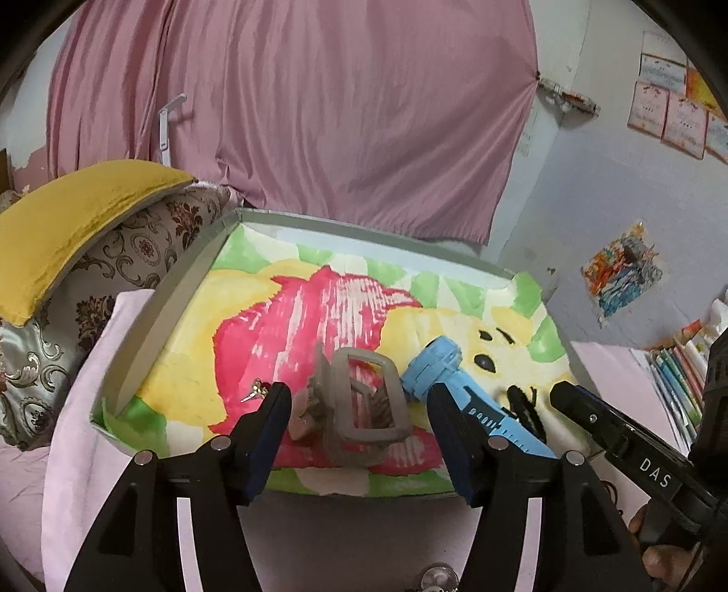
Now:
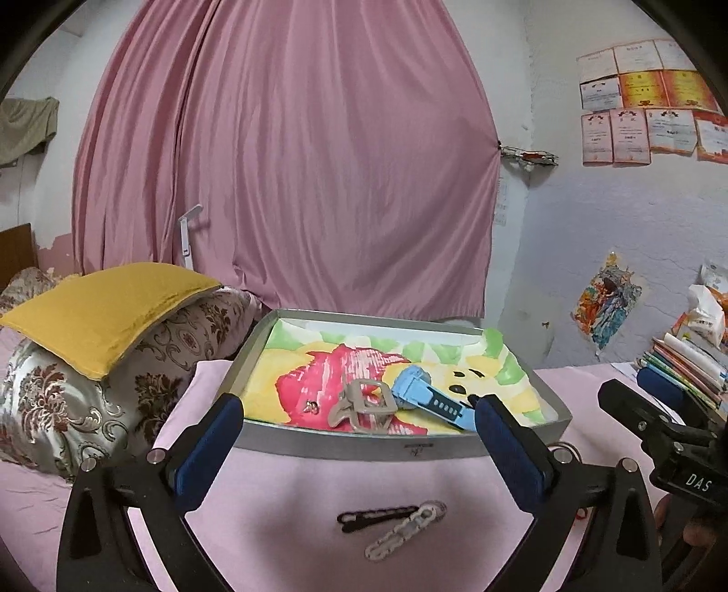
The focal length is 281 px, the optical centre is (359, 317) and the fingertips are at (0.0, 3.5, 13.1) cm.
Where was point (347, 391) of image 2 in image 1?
[324, 379]
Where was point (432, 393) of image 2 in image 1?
[469, 397]
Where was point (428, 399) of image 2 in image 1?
[463, 405]
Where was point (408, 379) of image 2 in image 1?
[434, 368]
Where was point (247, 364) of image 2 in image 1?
[178, 298]
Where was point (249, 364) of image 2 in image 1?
[181, 298]
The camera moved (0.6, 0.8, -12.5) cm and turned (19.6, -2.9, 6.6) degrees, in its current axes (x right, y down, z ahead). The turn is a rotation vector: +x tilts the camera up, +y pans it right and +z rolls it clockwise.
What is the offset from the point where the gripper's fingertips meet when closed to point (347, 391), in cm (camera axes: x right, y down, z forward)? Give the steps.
In image 1: (324, 379)
Lens distortion: small
Without the rotation = (324, 379) rotated by (-19.6, 2.9, -6.6) degrees = (349, 496)
Disparity in y = 496 - 391 = 105 px
Pixels from centre = 496 - 317 = 179 px
Depth = (focal length * move down - pixels from centre * move ahead) / disparity = (281 * 0.8 - 179 * (-12.5)) / 105 = (224.8 - (-2237.5)) / 105 = 2462.3 / 105 = 23.5 cm
Right of the camera ~ -1.0 cm
Down from the camera ~ 6.4 cm
Offset = (right, down, depth) - fingertips = (-1.0, 6.4, 23.5) - (0.0, 3.5, 13.1) = (-1.0, 2.9, 10.4) cm
Between the fingers? no
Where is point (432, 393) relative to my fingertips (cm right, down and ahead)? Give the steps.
In image 1: (469, 397)
Lens distortion: small
Without the rotation = (469, 397) rotated by (-19.6, 2.9, -6.6) degrees = (523, 503)
Disparity in y = 503 - 393 = 110 px
Pixels from centre = 503 - 317 = 186 px
Depth = (focal length * move down - pixels from centre * move ahead) / disparity = (281 * 0.8 - 186 * (-12.5)) / 110 = (224.8 - (-2325)) / 110 = 2549.8 / 110 = 23.2 cm
Right of the camera ~ 6.2 cm
Down from the camera ~ 6.6 cm
Offset = (right, down, depth) - fingertips = (6.2, 6.6, 23.2) - (0.0, 3.5, 13.1) = (6.2, 3.1, 10.1) cm
Between the fingers? no
